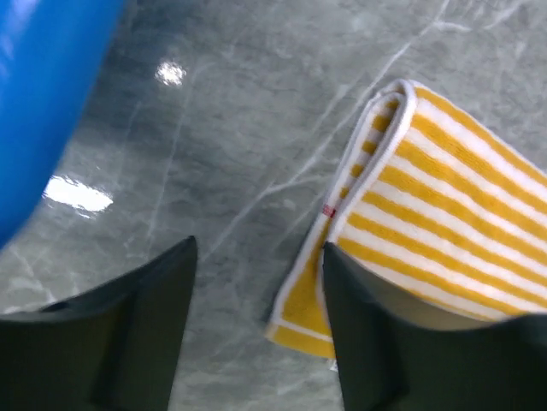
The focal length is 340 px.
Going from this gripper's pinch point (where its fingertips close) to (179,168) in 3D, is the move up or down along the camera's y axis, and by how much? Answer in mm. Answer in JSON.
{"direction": "up", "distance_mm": 39}

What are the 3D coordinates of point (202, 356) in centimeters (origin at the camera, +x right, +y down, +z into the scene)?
(-4.4, 9.4, 21.1)

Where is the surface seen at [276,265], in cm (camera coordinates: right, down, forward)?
(0.3, 3.6, 21.1)

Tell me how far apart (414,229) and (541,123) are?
14.9 cm

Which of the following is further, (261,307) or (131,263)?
(261,307)

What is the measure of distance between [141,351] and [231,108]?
13.1 centimetres

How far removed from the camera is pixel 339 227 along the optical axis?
19.5cm

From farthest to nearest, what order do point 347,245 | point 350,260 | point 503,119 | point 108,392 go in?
1. point 503,119
2. point 347,245
3. point 350,260
4. point 108,392

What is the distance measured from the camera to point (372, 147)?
20.1 cm

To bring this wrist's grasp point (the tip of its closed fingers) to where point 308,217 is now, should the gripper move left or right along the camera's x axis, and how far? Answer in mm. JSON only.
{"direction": "right", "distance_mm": 28}

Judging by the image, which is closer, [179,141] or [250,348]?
[179,141]

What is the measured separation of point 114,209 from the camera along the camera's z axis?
17.2cm

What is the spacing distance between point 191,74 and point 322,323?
17.0 centimetres

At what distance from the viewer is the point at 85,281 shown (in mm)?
177

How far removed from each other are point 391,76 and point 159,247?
0.562 ft

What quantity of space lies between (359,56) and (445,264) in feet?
0.486

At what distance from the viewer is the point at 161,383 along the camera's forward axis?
100 mm

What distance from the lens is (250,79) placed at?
0.585 feet

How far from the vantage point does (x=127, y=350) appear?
7.6cm

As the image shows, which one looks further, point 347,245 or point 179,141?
point 347,245

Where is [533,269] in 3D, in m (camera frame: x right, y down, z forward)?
(0.209, 0.049, 0.264)

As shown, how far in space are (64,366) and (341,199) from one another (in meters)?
0.168

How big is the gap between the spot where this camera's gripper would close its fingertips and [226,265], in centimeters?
5.8

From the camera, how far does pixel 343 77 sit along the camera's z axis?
0.195 m

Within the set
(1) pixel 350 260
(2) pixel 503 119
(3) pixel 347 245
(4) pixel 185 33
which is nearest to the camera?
(1) pixel 350 260

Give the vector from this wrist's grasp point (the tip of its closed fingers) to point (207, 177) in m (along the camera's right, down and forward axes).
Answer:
(-0.030, -0.034, 0.035)

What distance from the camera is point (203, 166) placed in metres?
0.182
